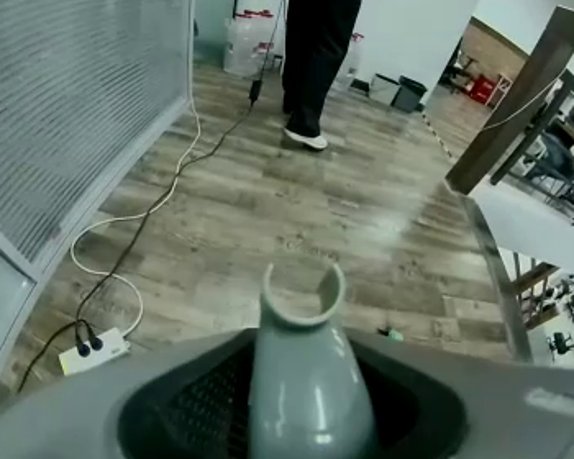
the spot at pixel <179, 231> distance from viewpoint: 922 mm.
the spot at pixel <476, 30> distance from viewpoint: 3194 mm.
the spot at pixel <492, 192> distance from viewpoint: 1547 mm.
the spot at pixel <202, 210> distance from viewpoint: 1006 mm.
